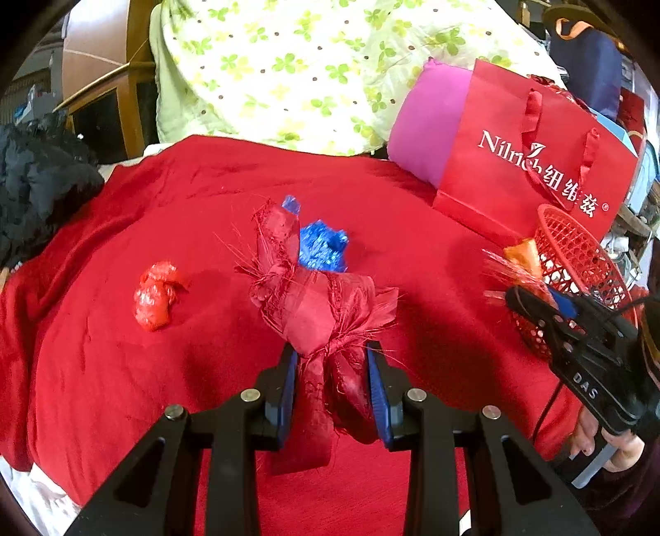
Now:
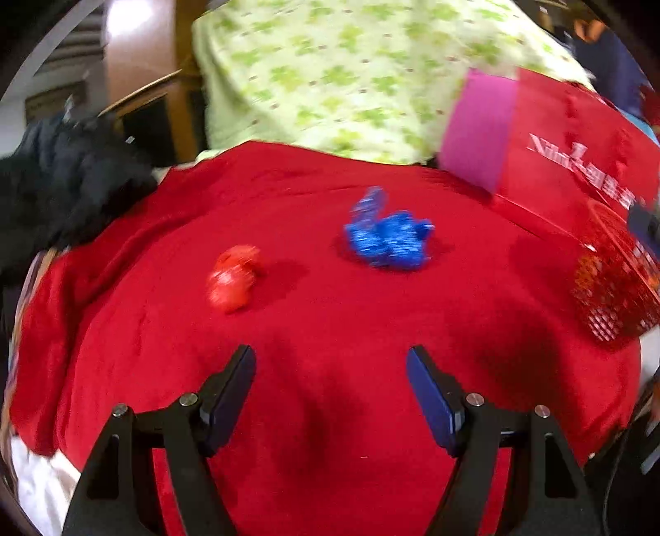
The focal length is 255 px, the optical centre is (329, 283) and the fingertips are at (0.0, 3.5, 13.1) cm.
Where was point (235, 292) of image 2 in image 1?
[155, 311]
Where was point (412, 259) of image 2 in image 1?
[329, 270]
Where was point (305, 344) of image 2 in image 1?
[221, 358]
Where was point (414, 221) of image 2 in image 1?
[330, 233]
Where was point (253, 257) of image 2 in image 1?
[170, 276]
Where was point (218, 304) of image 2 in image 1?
[142, 322]
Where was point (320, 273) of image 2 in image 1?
[240, 284]
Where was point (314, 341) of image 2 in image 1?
[227, 357]
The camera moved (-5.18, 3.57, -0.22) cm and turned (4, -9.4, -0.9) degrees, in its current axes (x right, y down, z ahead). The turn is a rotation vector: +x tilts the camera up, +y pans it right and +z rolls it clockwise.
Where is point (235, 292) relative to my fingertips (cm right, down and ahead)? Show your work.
Match in image 1: (155, 311)
Lens distortion: too large to triangulate
Depth ≈ 26.2 cm
Right of the camera ≈ -10.1 cm
Down from the camera ≈ 1.0 cm
Offset = (right, down, depth) - fingertips = (-10.1, 1.0, 26.2) - (0.0, 3.5, 13.1) = (-10.1, -2.5, 13.1) cm
Would the fingertips close on that exact spot? no
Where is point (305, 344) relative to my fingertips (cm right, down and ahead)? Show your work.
Match in image 1: (221, 358)
Lens distortion: too large to triangulate
Depth ≈ 24.3 cm
Right of the camera = (x - centre x) · depth / focal length = (305 - 329) · 24.3 / 255 = -2.3 cm
Down from the camera = (y - centre y) · depth / focal length = (344 - 283) · 24.3 / 255 = 5.8 cm
Offset = (right, down, depth) - fingertips = (-2.3, 5.8, 24.3) - (0.0, 3.5, 13.1) = (-2.3, 2.3, 11.2) cm
Would the fingertips close on that exact spot? no
